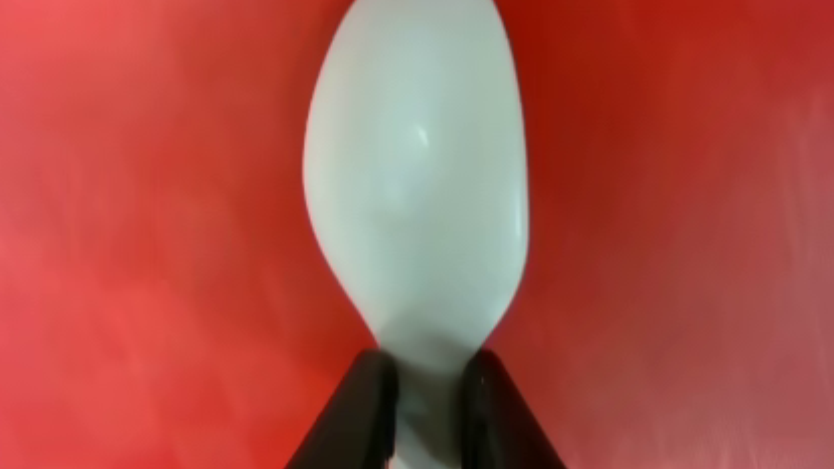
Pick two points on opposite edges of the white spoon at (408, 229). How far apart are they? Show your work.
Real size: about 2.9 cm
Endpoints: (317, 234), (526, 224)
Apparent size = sqrt((526 - 317)^2 + (234 - 224)^2) = 209 px
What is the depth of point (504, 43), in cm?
8.7
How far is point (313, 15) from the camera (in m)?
0.090
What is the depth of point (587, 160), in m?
0.091
